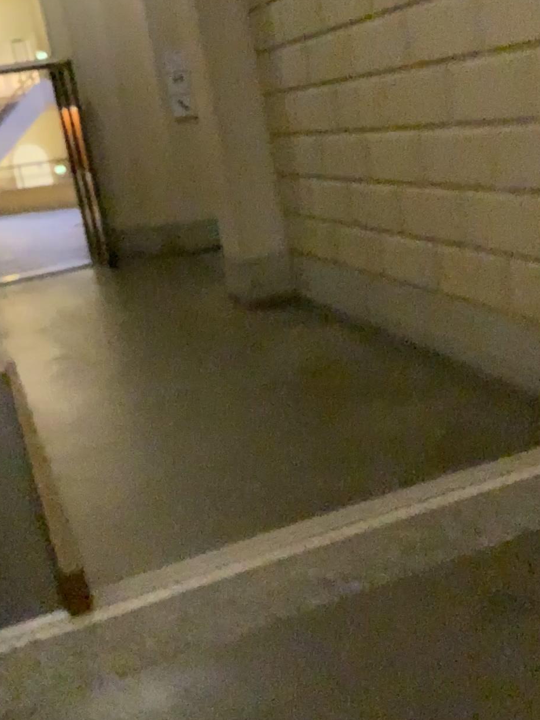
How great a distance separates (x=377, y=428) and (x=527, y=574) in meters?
2.07

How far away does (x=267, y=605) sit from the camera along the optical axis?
2.09m

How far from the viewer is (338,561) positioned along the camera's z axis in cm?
222

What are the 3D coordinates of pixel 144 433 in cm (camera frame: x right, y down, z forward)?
(-59, 34, 451)

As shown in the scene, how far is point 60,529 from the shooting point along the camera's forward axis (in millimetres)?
2854

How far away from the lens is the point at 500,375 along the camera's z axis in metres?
4.32

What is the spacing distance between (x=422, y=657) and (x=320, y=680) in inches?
7.7

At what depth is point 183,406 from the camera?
4.80 meters

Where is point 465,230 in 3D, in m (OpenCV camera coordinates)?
(0.91, -0.60, 4.34)

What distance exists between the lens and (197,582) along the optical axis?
7.41 feet

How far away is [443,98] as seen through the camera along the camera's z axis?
419cm

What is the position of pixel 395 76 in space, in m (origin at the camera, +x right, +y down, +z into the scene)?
(0.62, -1.40, 4.58)

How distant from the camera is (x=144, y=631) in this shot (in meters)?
2.07

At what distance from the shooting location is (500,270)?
4134mm
